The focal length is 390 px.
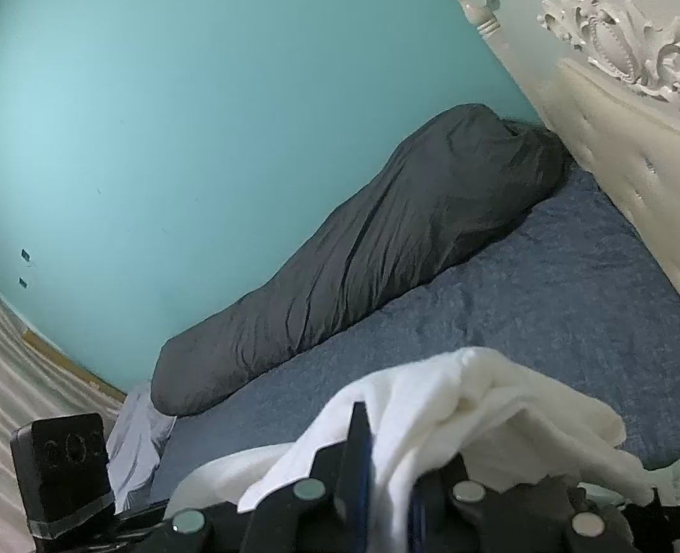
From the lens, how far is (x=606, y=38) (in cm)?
26.3

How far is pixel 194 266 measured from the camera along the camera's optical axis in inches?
61.00

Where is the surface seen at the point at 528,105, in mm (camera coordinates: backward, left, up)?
(-1009, -544, 528)

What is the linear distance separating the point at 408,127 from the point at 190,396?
1.354 m

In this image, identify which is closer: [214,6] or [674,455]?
[674,455]

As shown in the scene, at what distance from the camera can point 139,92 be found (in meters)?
1.159

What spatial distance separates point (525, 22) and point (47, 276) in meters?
2.392

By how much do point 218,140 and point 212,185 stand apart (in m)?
0.170

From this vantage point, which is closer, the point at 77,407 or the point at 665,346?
the point at 665,346

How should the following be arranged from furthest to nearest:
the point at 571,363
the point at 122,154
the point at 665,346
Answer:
1. the point at 122,154
2. the point at 571,363
3. the point at 665,346

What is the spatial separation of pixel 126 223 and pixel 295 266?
80.6 cm

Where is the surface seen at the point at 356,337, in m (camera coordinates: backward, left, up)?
(-1.105, -0.045, -0.171)

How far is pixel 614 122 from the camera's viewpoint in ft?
1.249

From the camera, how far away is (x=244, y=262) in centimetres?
149.3

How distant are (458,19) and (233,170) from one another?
859 mm

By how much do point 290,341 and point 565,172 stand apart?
95.1 centimetres

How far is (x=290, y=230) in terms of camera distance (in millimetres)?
1382

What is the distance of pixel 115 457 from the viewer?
179.2cm

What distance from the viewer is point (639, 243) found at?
555 millimetres

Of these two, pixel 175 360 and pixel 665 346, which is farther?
pixel 175 360

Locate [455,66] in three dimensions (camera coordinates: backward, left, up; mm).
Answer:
(-997, -314, 616)

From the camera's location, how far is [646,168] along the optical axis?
1.172 feet

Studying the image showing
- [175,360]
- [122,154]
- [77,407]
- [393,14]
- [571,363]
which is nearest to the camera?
[571,363]
